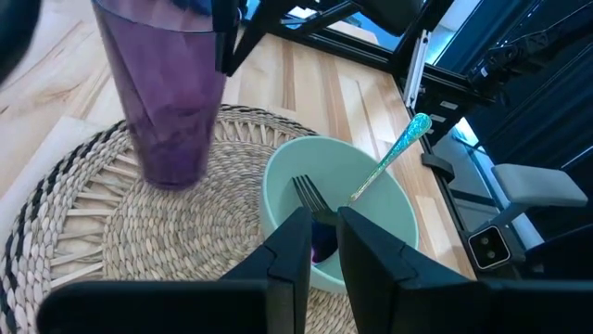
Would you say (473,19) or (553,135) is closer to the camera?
(553,135)

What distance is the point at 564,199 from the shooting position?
685mm

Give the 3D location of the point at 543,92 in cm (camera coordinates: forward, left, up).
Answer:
(217.2, -179.6, 56.8)

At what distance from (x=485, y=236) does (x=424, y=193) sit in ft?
0.32

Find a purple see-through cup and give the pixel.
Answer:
[171,93]

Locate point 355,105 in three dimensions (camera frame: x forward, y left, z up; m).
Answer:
(0.526, -0.100, 0.113)

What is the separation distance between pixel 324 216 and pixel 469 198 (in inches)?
80.06

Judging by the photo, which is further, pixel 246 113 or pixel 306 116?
pixel 306 116

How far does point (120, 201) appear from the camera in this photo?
27.3 centimetres

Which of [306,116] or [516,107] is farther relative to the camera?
[516,107]

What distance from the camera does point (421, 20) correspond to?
22.56 inches

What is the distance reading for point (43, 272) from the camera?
0.22 meters

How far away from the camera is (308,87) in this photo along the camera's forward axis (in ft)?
1.67

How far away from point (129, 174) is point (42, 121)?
10.8cm

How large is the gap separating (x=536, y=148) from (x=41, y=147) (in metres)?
2.71

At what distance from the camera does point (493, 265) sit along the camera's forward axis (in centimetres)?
35.9

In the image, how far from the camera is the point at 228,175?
0.33 m

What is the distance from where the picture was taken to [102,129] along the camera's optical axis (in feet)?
1.04
